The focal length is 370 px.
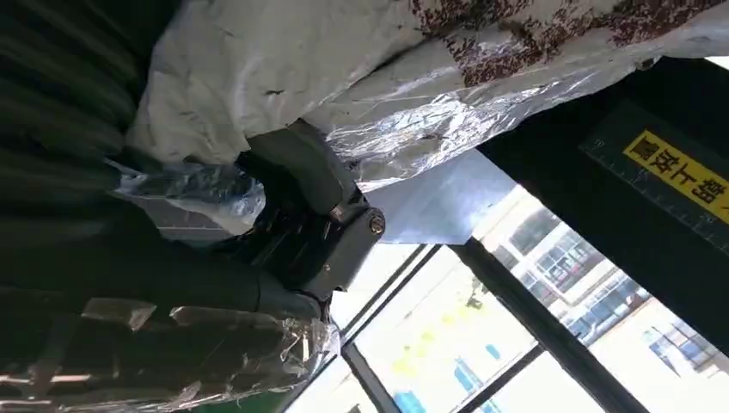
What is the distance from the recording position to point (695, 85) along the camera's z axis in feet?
0.859

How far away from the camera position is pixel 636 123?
282 millimetres

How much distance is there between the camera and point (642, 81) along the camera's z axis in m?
0.280

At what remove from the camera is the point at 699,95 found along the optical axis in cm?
26.1

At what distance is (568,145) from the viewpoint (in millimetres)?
310

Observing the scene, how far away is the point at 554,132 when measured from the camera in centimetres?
31.7
